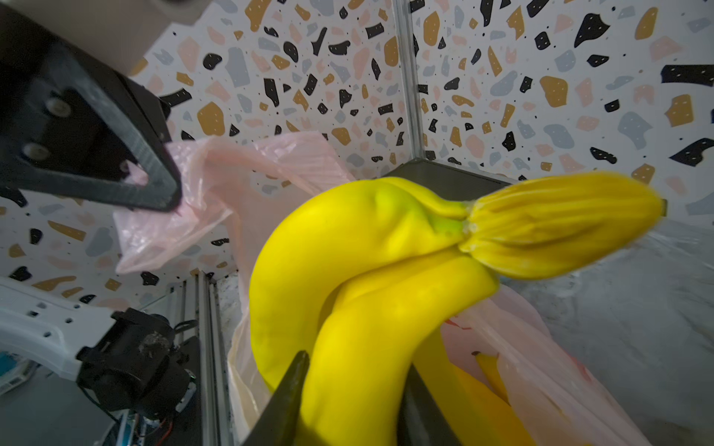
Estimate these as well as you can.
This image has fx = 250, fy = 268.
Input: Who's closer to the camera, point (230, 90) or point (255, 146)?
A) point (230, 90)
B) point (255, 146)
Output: B
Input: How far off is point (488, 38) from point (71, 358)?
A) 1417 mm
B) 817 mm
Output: B
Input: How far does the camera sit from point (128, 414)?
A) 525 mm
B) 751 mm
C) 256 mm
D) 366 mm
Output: D
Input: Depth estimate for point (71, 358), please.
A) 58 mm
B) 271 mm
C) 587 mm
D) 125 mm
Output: B
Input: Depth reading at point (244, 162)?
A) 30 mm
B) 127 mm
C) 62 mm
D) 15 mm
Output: B
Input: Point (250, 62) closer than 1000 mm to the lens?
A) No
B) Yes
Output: B
